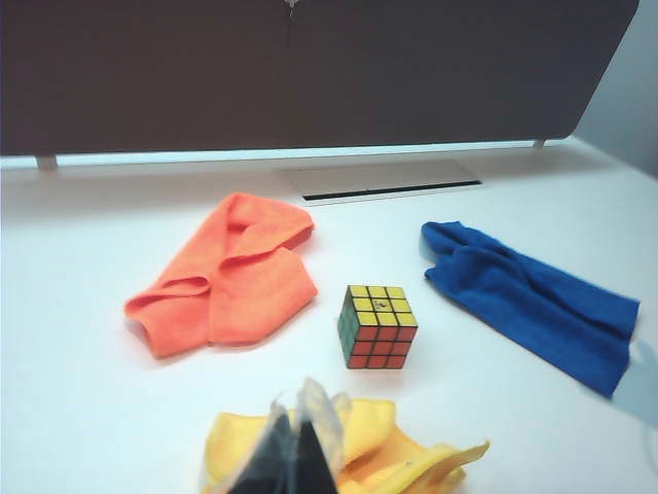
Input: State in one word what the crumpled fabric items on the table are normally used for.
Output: Cleaning
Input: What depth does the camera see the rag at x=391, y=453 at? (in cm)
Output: I'd estimate 37.4 centimeters.
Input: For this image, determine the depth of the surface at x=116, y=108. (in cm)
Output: Maybe 61.1 centimeters.
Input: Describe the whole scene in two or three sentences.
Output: A white table holds three crumpled cloths, one orange, one blue and one yellow, with a Rubik's cube between them. A wide dark panel stands along the back of the table, in front of which is a flat plate with a black slot. The tip of a gripper is visible at the bottom, in front of the yellow cloth.
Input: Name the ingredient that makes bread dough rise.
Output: Yeast
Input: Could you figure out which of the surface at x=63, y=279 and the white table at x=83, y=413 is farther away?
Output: That's the surface at x=63, y=279.
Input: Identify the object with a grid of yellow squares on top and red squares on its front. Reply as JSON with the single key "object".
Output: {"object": "Rubik's cube"}
